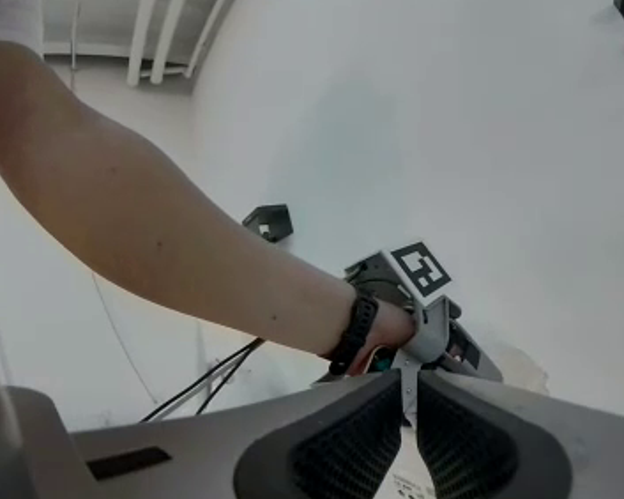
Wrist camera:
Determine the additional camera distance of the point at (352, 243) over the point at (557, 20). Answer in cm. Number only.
49.5
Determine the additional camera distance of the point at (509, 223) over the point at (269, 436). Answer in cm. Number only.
29.5
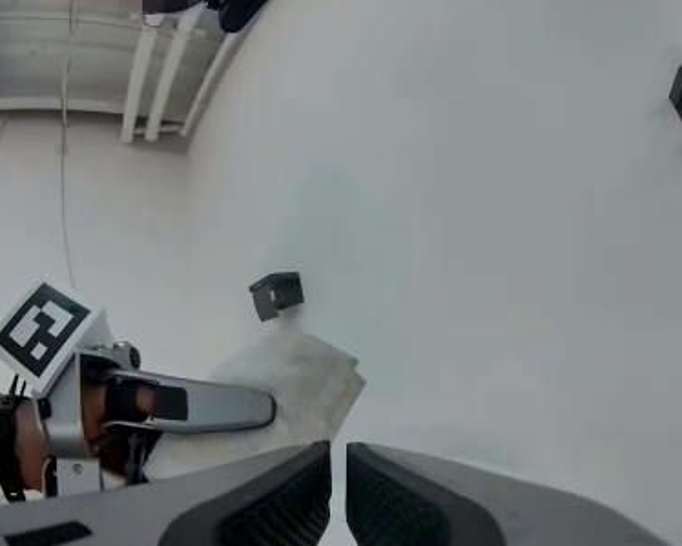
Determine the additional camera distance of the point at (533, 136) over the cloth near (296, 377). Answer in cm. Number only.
23.6
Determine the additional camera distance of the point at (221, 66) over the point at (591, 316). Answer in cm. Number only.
116.6
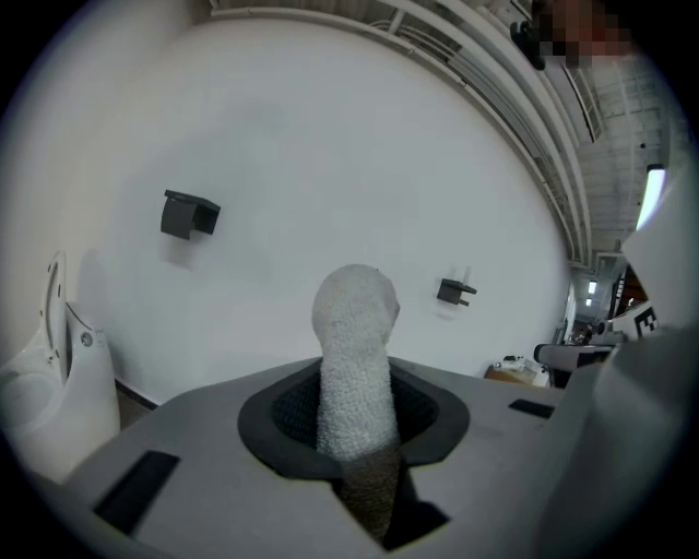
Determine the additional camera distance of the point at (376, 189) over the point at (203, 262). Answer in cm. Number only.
13.5
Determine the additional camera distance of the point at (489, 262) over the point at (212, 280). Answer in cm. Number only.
36.1
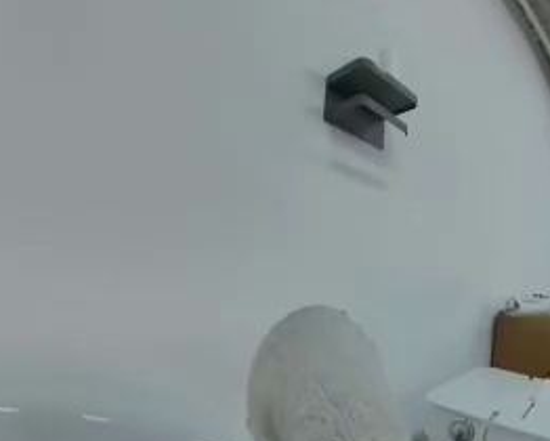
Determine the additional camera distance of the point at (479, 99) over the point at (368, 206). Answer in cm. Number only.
46.7
